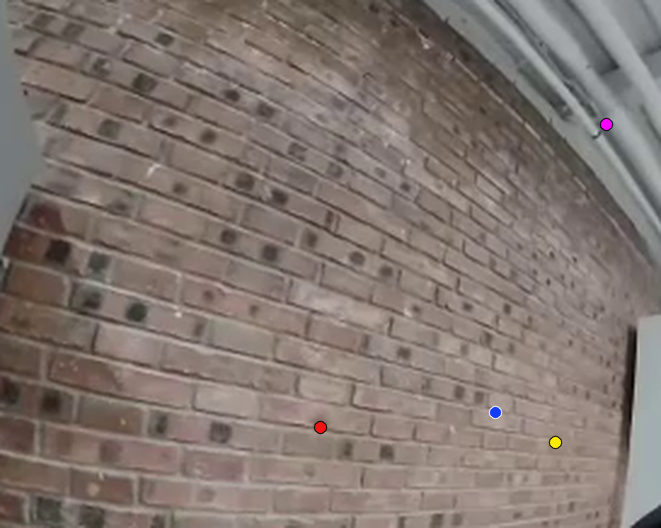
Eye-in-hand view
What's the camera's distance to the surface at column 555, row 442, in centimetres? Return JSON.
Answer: {"value_cm": 100.3}
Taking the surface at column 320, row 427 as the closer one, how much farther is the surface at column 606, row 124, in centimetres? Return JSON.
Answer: {"value_cm": 55.5}
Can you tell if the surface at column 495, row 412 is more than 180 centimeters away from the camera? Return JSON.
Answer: {"value": false}
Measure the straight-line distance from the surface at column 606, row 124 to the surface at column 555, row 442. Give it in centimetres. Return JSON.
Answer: {"value_cm": 135.0}
